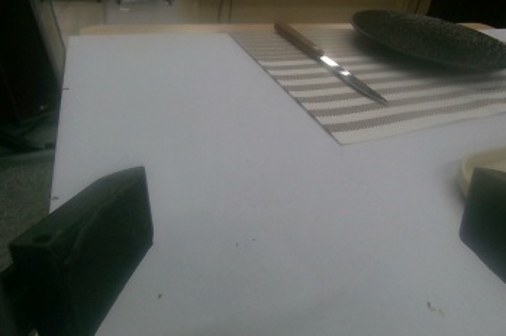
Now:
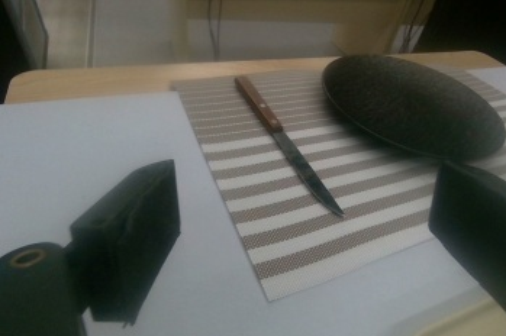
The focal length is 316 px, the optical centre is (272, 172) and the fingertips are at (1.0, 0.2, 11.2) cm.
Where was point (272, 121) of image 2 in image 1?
[315, 47]
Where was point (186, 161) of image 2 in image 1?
[248, 70]
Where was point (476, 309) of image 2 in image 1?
out of view
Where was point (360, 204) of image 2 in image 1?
[399, 99]
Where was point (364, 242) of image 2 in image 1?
[409, 119]
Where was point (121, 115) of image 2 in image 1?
[184, 44]
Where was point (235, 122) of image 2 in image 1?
[282, 51]
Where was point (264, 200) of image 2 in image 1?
[320, 93]
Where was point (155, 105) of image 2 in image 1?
[211, 39]
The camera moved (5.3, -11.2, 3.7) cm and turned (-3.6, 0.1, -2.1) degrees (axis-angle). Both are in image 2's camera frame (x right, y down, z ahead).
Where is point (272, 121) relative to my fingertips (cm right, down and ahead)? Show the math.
In image 1: (315, 47)
Lens distortion: small
Without the rotation = (315, 47) rotated by (3.6, -0.1, 2.1) degrees = (321, 25)
Disparity in y = 25 - 121 = -96 px
Pixels from centre = 25 - 172 = -147 px
Depth = (focal length * move down - pixels from centre * move ahead) / disparity = (316 * (-11.2) - (-147) * 3.7) / (-96) = (-3539.2 - (-543.9)) / (-96) = -2995.3 / (-96) = 31.2 cm
Right of the camera = (x - centre x) * depth / focal length = (272 - 272) * 31.2 / 316 = 0.0 cm
Down from the camera = (y - centre y) * depth / focal length = (121 - 172) * 31.2 / 316 = -5.0 cm
Offset = (right, down, depth) - fingertips = (0.0, -5.0, 31.2) - (1.0, 0.2, 11.2) = (-1.0, -5.2, 20.0) cm
Between the fingers? no
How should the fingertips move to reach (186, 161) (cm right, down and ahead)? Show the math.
In image 1: (248, 70)
Lens distortion: small
Without the rotation = (248, 70) rotated by (3.6, -0.1, 2.1) degrees = (251, 47)
Disparity in y = 47 - 161 = -114 px
Pixels from centre = 47 - 172 = -125 px
Depth = (focal length * move down - pixels from centre * move ahead) / disparity = (316 * (-11.2) - (-125) * 3.7) / (-114) = (-3539.2 - (-462.5)) / (-114) = -3076.7 / (-114) = 27.0 cm
Right of the camera = (x - centre x) * depth / focal length = (186 - 272) * 27.0 / 316 = -7.3 cm
Down from the camera = (y - centre y) * depth / focal length = (161 - 172) * 27.0 / 316 = -0.9 cm
Offset = (right, down, depth) - fingertips = (-7.3, -0.9, 27.0) - (1.0, 0.2, 11.2) = (-8.3, -1.1, 15.8) cm
Between the fingers? no
